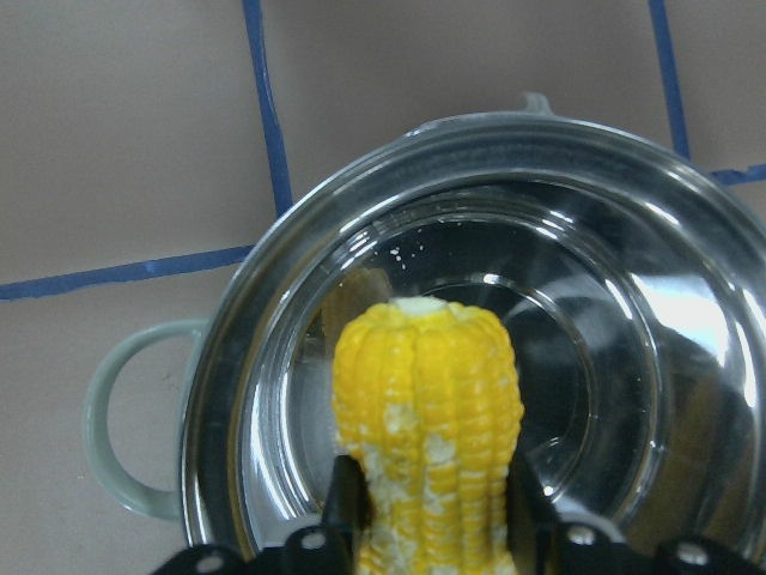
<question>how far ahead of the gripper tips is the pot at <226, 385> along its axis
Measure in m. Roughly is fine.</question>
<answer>0.03 m</answer>
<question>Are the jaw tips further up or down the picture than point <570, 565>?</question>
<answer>up</answer>
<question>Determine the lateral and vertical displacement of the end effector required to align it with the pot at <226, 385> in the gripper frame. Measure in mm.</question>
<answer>68 mm to the left / 21 mm up</answer>
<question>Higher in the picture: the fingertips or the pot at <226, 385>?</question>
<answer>the pot at <226, 385></answer>
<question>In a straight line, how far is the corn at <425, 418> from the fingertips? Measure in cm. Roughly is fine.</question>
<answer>3 cm</answer>
